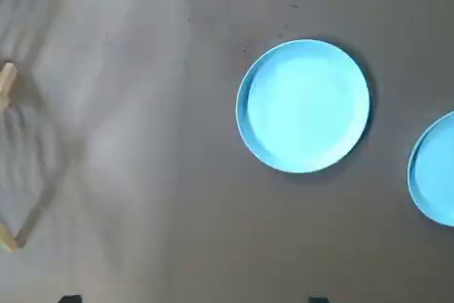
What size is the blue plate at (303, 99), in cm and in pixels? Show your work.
Actual size ≈ 18.6 cm
Edges: (236, 106), (369, 106)
Size in pixels = 369 - 236 = 133 px
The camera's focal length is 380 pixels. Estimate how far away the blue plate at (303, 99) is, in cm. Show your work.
Distance = focal length * actual size / size in pixels = 380 * 18.6 / 133 = 53.1 cm
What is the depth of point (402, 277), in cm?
61.9
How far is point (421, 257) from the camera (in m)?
0.608
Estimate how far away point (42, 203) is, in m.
0.597
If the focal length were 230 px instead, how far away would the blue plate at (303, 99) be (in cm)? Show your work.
Distance = focal length * actual size / size in pixels = 230 * 18.6 / 133 = 32.2 cm
